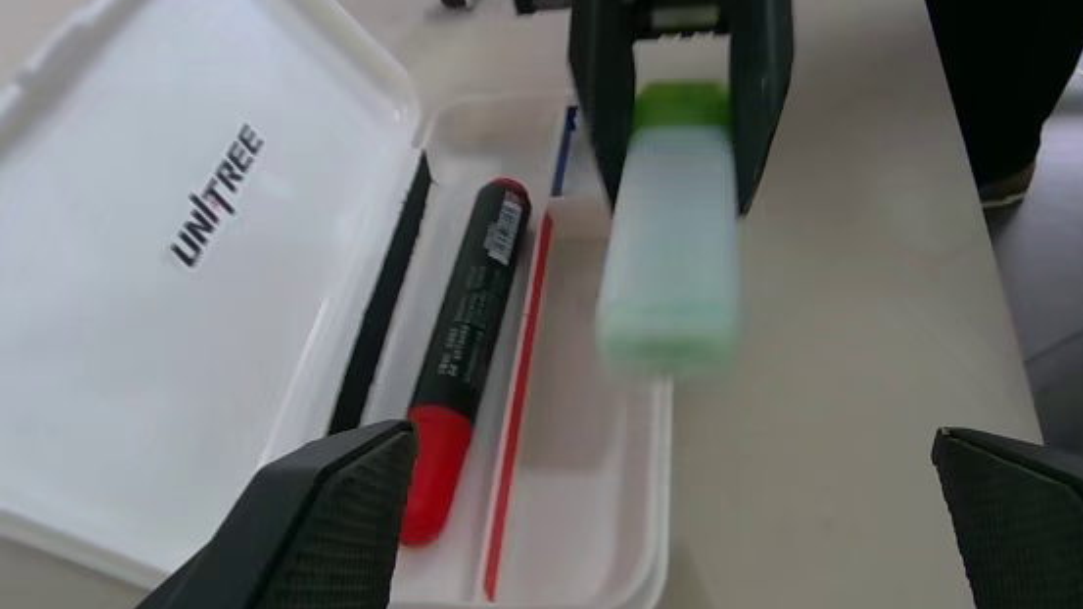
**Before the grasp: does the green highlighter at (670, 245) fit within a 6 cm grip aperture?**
yes

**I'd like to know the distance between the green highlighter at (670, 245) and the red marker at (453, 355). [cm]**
7 cm

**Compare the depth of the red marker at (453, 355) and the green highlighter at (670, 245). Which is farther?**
the red marker

